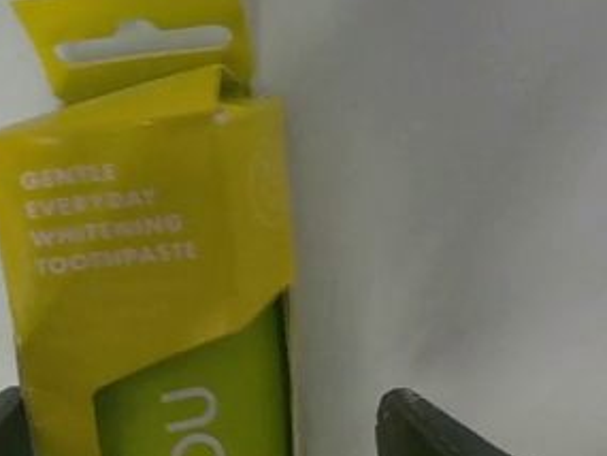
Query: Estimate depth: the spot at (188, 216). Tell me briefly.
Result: 4.8 in.
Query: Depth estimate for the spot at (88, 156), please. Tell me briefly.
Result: About 4.7 in from the camera.
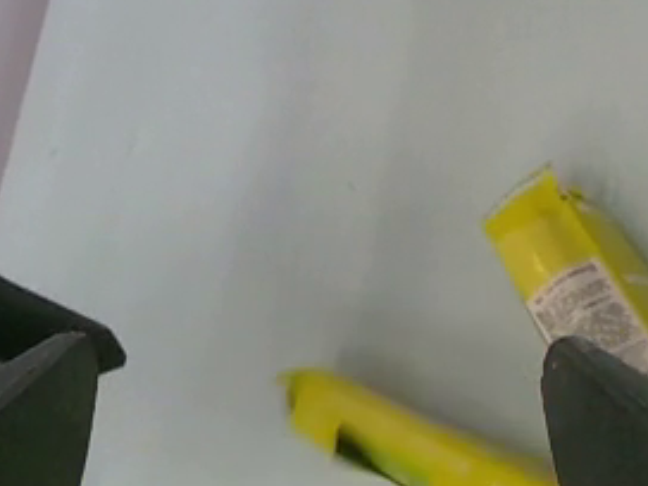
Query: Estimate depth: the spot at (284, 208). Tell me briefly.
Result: 21.5 in.
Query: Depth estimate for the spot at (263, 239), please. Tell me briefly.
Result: About 21.9 in from the camera.
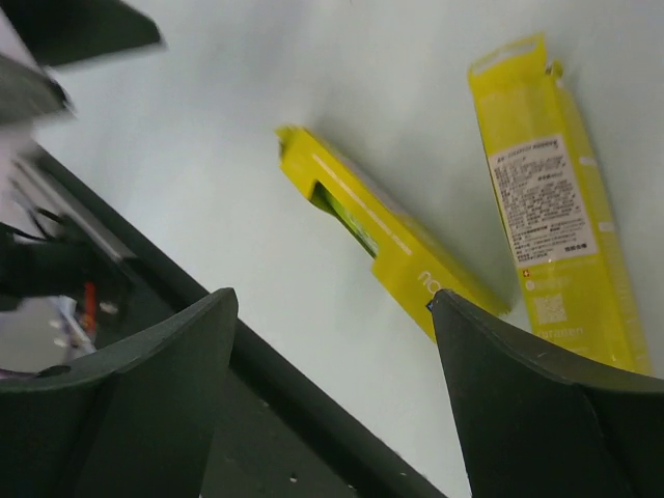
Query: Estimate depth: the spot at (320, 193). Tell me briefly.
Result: 10.0 in.
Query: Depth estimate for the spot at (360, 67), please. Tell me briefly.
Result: About 10.9 in from the camera.
